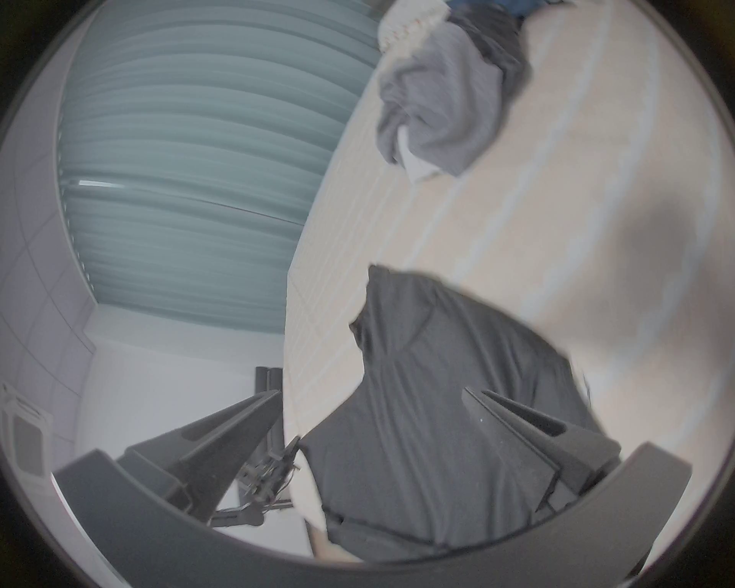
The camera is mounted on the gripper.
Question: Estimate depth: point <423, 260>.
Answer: Approximately 24.4cm

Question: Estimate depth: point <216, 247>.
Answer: Approximately 140.3cm

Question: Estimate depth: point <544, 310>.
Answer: Approximately 12.0cm

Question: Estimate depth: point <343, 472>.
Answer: Approximately 30.8cm

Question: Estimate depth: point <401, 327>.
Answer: Approximately 25.1cm

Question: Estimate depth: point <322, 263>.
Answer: Approximately 66.2cm

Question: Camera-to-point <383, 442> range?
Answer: Approximately 23.9cm

